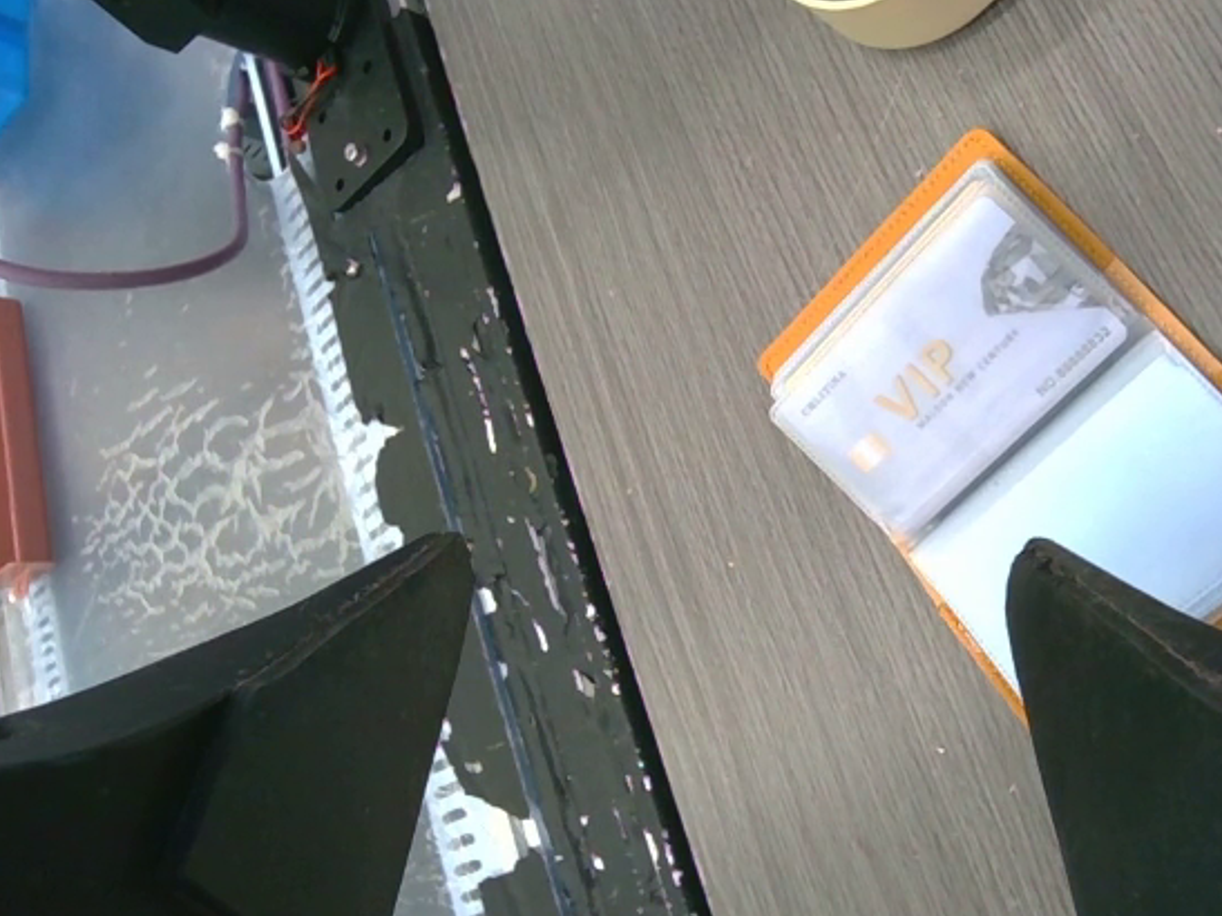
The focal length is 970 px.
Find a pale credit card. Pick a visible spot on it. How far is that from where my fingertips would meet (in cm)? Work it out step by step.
Where the fingertips would meet: pixel (731, 558), depth: about 14.9 cm
Pale credit card: pixel (988, 327), depth: about 26.3 cm
Forward = object depth - fingertip depth = 26.3 - 14.9 = 11.4 cm
Right of the fingertips: about 6.8 cm
Down from the fingertips: about -4.9 cm
Straight-line distance = sqrt(forward^2 + right^2 + down^2) = sqrt(11.4^2 + 6.8^2 + (-4.9)^2) = 14.1 cm
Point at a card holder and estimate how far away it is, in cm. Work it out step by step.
Location: (1001, 434)
Edge pixels: (931, 593), (1191, 332)
Apparent size = sqrt((1191 - 931)^2 + (593 - 332)^2) = 368 px
Real size: about 10.0 cm
Depth = focal length * real size / apparent size = 970 * 10.0 / 368 = 26.4 cm
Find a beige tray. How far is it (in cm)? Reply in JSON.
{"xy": [910, 14], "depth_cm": 27.2}
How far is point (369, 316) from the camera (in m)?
0.45
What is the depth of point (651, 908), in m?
0.35
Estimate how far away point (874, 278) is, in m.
0.29
